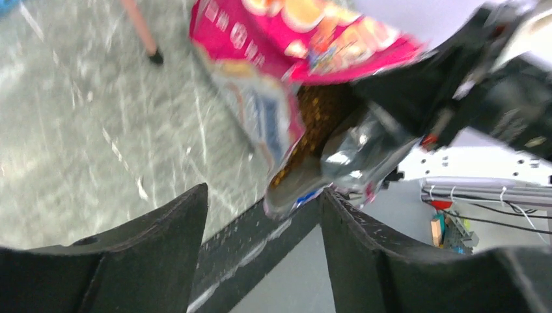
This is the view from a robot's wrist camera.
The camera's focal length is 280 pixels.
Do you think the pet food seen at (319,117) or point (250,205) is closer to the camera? The pet food seen at (319,117) is closest.
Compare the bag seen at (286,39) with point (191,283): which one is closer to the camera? Point (191,283) is closer to the camera.
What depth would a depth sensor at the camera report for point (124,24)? I'd estimate 0.379m.
